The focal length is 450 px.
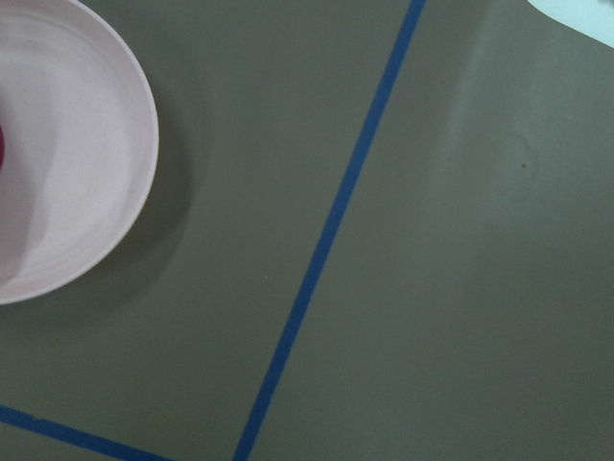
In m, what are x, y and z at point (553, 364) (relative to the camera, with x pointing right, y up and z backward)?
(0.184, -0.098, -0.331)

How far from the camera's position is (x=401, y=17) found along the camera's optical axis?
32.2 centimetres

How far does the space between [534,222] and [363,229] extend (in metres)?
0.132

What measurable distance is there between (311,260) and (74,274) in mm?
148

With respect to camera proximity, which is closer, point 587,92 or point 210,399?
point 210,399

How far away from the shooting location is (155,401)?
295mm

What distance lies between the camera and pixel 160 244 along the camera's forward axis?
0.974ft

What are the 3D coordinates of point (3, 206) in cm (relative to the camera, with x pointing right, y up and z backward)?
(-19.2, 1.6, -28.1)

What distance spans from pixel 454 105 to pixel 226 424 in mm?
277

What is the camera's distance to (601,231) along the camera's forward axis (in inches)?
13.36

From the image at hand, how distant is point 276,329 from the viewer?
306 millimetres

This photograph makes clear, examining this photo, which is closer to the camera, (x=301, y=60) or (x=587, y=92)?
(x=301, y=60)

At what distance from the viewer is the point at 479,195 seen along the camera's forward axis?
1.073 ft

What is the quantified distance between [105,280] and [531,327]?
30.3 cm

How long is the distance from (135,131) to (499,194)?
258mm

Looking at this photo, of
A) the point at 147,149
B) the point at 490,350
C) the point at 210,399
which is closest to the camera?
the point at 147,149

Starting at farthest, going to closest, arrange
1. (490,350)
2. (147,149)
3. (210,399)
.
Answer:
1. (490,350)
2. (210,399)
3. (147,149)

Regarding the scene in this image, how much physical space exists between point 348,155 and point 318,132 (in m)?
0.027

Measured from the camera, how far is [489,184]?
1.077 ft

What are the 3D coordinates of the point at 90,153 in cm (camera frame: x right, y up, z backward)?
(-14.0, 5.1, -28.8)

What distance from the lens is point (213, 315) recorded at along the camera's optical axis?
0.986ft

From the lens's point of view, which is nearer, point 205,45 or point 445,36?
point 205,45

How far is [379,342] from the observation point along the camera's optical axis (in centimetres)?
31.5
